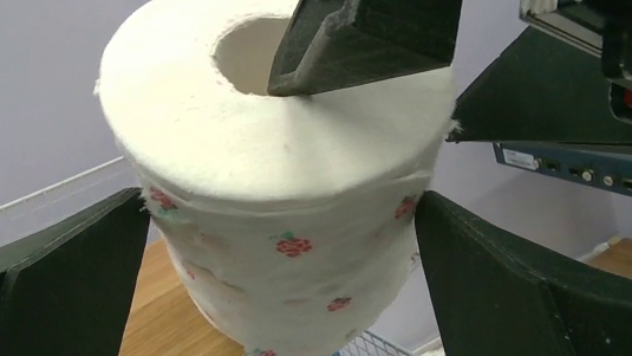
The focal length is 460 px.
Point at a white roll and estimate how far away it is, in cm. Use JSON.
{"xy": [281, 199], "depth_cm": 10.4}
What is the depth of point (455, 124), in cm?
17.2
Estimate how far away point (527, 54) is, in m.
0.154
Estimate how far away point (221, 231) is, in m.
0.114
